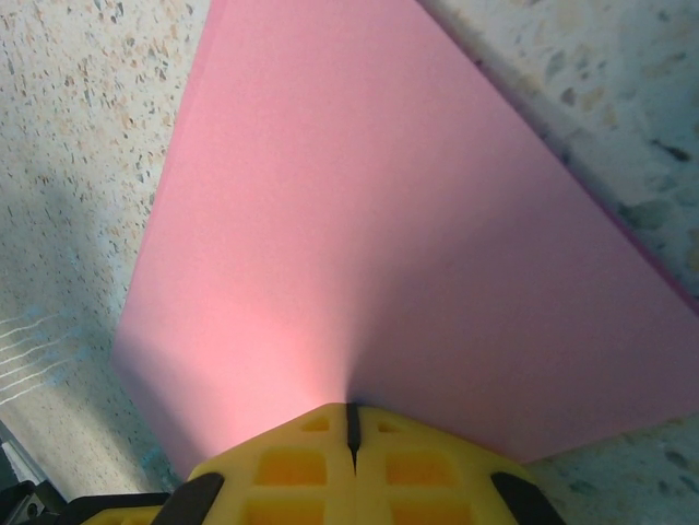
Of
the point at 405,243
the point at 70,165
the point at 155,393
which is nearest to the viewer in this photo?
the point at 405,243

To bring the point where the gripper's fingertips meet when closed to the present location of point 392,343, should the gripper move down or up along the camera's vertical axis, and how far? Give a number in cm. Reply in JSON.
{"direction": "up", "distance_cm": 2.0}

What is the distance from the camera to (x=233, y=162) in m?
0.090

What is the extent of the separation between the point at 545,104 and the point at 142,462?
231 millimetres

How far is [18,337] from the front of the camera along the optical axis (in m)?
0.293

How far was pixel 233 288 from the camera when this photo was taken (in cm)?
10.6

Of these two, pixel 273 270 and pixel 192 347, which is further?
pixel 192 347

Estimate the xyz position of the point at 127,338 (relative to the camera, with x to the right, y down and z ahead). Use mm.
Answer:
(-86, 27, 163)

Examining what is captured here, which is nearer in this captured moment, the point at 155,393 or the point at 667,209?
the point at 667,209

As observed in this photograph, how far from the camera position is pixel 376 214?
0.072 m

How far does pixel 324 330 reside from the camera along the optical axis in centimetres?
9.0

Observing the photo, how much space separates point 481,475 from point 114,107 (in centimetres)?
12.0

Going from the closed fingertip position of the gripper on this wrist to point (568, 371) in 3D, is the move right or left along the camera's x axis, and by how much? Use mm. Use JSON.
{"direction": "right", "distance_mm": 29}

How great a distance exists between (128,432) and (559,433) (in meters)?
0.205

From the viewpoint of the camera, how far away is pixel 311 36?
0.222 ft

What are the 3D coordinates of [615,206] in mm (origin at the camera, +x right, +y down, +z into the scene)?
(31, -7, 50)

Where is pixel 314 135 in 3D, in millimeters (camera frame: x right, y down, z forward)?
(-6, -23, 74)

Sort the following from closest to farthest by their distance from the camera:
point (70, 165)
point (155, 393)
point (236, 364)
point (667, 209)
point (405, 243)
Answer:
point (667, 209), point (405, 243), point (236, 364), point (70, 165), point (155, 393)

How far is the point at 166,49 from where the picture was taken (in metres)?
0.091

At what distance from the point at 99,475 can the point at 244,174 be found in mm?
286

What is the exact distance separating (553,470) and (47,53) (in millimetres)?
166

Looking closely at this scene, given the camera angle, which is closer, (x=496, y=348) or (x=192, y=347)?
(x=496, y=348)

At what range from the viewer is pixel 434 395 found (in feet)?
0.254

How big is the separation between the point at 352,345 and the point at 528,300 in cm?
3.8

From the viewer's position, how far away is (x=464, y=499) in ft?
0.185

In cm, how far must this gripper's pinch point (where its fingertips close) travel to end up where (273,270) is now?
3.8

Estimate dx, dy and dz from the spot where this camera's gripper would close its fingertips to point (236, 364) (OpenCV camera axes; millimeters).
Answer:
(-33, -8, 25)
